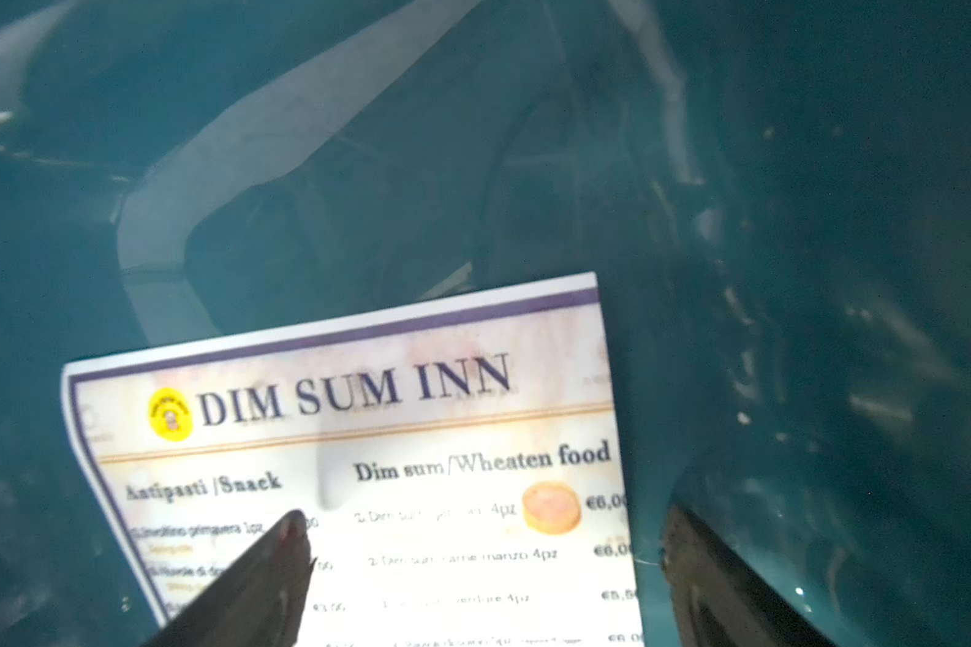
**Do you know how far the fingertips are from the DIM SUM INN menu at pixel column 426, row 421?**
2.8 centimeters

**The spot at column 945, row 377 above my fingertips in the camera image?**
yes

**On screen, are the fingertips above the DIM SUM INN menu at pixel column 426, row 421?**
no

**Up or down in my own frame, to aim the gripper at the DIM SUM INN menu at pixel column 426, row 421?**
up

